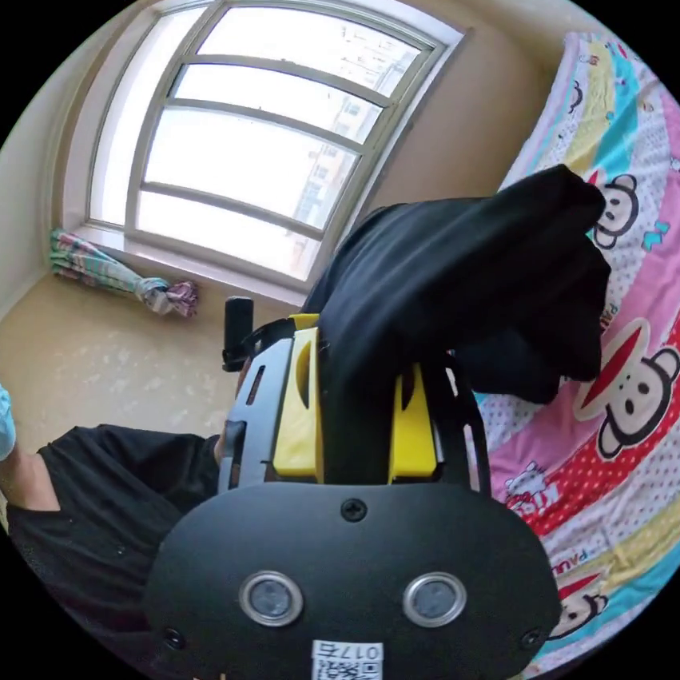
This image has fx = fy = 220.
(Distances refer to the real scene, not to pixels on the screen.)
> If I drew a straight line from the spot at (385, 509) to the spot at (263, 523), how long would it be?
Roughly 2.9 cm in a straight line.
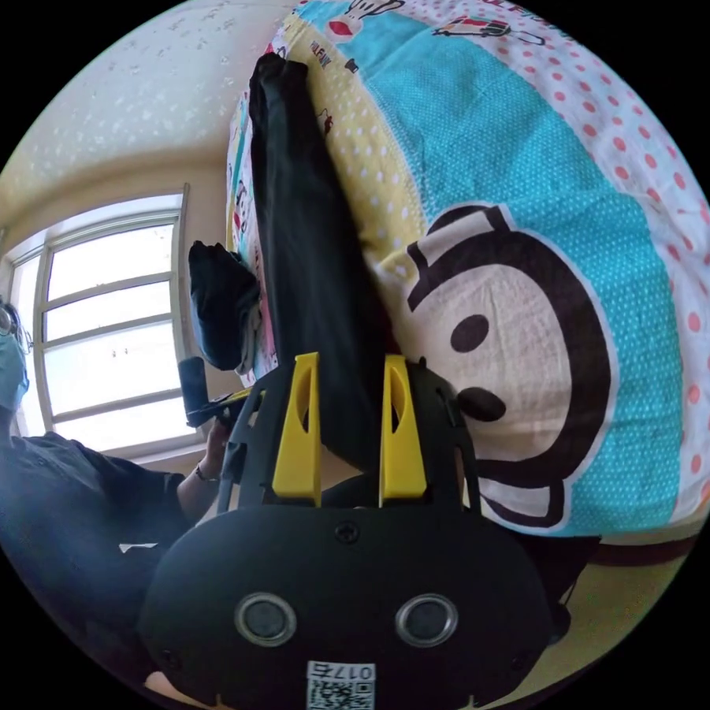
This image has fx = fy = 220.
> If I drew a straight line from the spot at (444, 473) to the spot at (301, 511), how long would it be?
Roughly 4.6 cm in a straight line.
